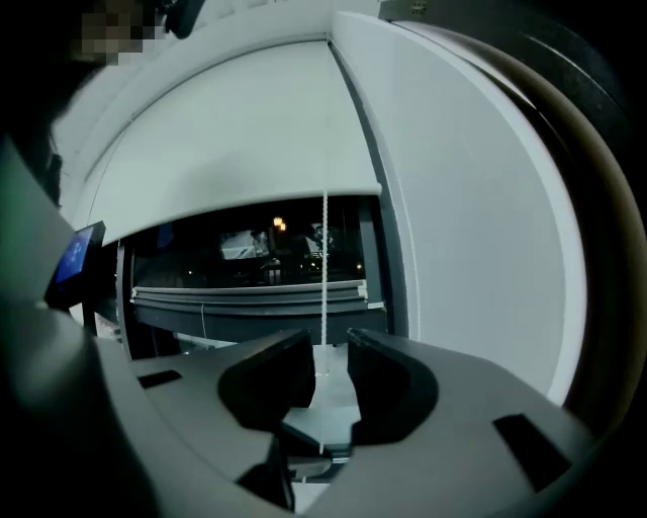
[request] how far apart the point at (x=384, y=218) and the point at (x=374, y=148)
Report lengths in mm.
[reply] 189 millimetres.
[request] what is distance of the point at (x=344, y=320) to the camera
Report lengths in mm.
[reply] 305 millimetres.
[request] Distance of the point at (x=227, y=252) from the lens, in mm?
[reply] 330 millimetres.
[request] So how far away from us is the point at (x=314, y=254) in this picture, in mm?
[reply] 324 millimetres.
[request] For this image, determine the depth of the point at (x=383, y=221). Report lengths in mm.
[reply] 289 millimetres.
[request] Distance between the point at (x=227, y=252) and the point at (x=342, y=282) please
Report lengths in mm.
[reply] 275 millimetres.
